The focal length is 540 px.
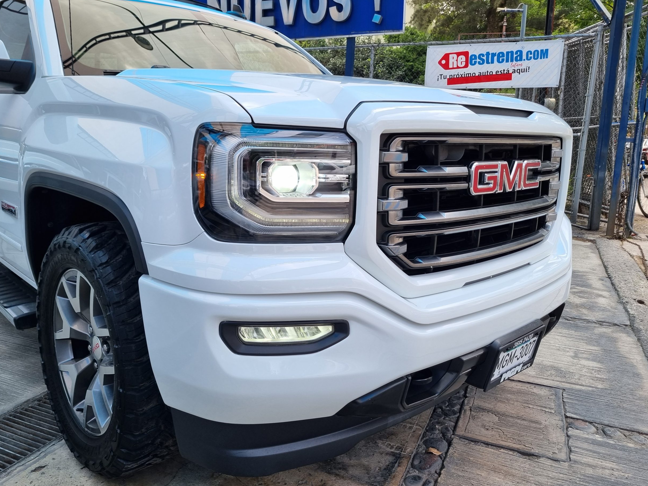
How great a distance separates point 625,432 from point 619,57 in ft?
17.5

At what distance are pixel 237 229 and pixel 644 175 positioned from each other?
866 cm

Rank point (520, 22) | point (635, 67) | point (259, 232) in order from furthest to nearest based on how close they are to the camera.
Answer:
1. point (520, 22)
2. point (635, 67)
3. point (259, 232)

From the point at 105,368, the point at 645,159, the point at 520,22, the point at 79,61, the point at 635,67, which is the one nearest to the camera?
the point at 105,368

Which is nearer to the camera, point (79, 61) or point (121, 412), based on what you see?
point (121, 412)

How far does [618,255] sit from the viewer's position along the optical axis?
5710 millimetres

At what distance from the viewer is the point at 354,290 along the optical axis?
151 cm

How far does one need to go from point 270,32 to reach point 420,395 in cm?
270

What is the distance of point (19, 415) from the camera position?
8.15 ft

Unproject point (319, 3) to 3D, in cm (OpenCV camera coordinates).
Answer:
(-7, -335, 757)

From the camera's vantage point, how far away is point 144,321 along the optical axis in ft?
5.19

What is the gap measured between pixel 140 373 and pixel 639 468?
199cm

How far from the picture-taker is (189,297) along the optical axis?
4.72 feet

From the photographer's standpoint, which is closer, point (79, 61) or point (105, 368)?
point (105, 368)

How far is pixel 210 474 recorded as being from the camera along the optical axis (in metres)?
2.07

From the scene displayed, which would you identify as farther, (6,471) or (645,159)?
(645,159)

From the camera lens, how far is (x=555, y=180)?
7.59 feet

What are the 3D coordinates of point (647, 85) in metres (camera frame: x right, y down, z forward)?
(3.78, -1.84, 6.36)

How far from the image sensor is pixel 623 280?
4819 millimetres

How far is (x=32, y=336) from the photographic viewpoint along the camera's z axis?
3.35 meters

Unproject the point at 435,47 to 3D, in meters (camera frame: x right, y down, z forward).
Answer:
(1.69, -2.95, 8.19)

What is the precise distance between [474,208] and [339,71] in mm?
19209

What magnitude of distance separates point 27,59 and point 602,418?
323 centimetres
